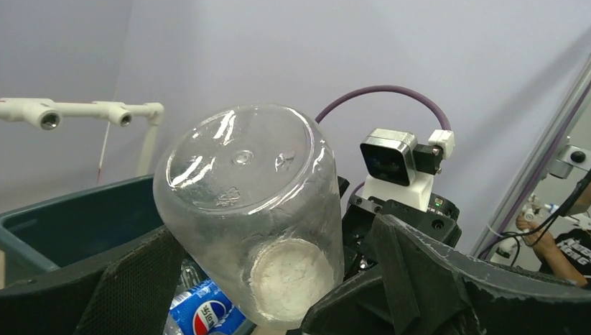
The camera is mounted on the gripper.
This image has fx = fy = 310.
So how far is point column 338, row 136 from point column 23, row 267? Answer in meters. Looks like 0.607 meters.
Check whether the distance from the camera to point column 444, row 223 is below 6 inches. no
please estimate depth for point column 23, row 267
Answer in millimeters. Estimated at 282 millimeters.
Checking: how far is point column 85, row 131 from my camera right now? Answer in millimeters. Somewhere near 846 millimeters.
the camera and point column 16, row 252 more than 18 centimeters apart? yes
